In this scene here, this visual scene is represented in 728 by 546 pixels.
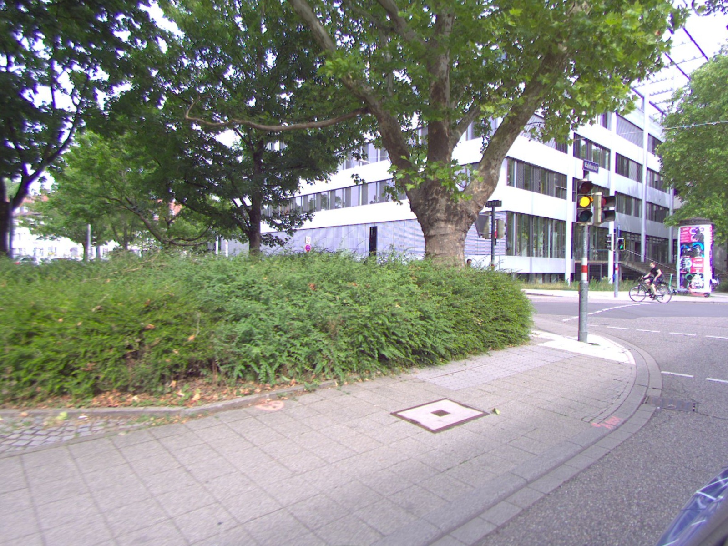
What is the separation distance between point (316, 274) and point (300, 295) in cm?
41

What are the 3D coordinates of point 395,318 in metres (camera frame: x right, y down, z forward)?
(0.41, 0.57, 5.90)

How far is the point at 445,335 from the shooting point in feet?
21.6

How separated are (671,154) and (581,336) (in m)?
29.8

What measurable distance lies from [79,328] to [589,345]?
8.17 m

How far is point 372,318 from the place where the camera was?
233 inches

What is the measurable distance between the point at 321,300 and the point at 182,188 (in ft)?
41.2

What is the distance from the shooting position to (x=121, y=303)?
4681mm

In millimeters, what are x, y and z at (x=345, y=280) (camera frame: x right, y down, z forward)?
(-294, 115, 7156)

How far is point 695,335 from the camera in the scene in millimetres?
10269

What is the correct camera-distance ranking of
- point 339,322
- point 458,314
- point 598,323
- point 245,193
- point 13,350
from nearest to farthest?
1. point 13,350
2. point 339,322
3. point 458,314
4. point 598,323
5. point 245,193

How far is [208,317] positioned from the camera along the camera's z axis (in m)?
5.33

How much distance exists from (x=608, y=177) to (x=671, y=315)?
34574 mm

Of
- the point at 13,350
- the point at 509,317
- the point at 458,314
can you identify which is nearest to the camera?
the point at 13,350

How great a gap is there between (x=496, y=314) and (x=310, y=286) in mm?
3224

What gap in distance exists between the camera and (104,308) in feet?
15.5

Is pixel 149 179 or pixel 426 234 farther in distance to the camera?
pixel 149 179

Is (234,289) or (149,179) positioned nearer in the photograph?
(234,289)

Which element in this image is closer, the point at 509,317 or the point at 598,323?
the point at 509,317

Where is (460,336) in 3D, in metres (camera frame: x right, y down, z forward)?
(1.46, 0.92, 6.90)

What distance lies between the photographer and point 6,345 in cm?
416

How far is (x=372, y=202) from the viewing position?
42511 millimetres

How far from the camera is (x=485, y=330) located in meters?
7.47
